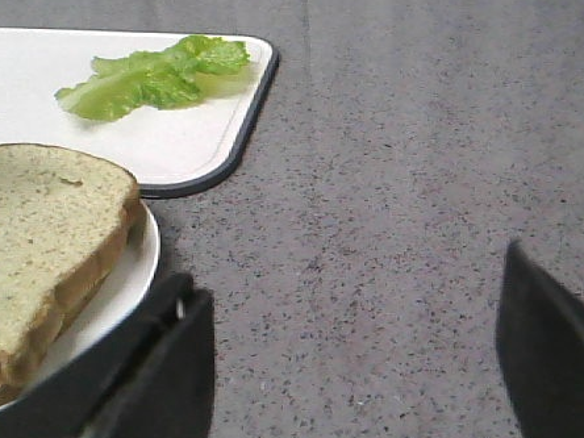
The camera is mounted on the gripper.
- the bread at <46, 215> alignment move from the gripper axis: 162 mm left, 91 mm down
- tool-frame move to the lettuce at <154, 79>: 153 mm left, 67 mm down, 401 mm forward
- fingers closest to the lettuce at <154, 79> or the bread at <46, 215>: The bread
